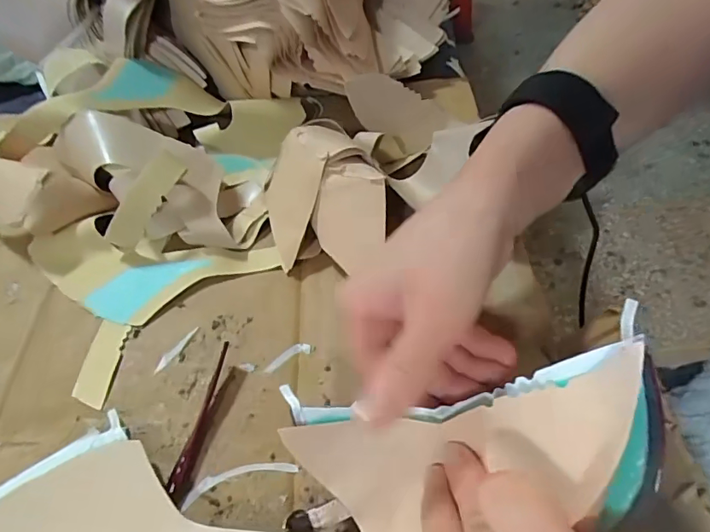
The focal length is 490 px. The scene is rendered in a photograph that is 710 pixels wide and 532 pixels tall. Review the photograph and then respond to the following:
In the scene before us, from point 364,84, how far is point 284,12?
70 mm

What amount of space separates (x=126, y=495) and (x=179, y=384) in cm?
6.1

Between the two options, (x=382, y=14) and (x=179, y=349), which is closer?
(x=179, y=349)

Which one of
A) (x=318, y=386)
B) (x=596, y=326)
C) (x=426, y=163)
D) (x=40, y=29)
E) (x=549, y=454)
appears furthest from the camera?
(x=40, y=29)

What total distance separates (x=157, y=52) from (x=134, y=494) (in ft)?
1.097

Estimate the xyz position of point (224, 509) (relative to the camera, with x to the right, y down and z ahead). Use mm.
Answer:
(-61, 114, 229)

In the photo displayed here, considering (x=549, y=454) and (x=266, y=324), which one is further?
(x=266, y=324)

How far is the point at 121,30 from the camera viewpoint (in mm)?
379

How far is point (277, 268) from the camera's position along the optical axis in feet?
1.032

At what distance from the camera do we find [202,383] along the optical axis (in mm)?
269

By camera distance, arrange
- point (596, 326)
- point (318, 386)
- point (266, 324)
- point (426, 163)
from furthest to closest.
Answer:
1. point (426, 163)
2. point (266, 324)
3. point (318, 386)
4. point (596, 326)

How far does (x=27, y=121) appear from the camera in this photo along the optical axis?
33.4 centimetres

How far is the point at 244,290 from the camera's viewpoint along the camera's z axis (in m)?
0.305

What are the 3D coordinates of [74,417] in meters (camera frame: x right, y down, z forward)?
(-0.148, 0.080, 0.258)

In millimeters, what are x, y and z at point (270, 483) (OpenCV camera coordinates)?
(-40, 105, 235)

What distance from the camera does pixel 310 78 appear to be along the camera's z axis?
35.1 cm

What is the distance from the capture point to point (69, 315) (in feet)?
0.969

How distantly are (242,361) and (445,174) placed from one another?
19.0cm

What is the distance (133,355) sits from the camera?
27.9 centimetres

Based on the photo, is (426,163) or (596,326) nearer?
(596,326)

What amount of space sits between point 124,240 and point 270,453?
0.562ft

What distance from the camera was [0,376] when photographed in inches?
10.77

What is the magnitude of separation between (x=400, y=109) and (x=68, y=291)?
25.7 centimetres
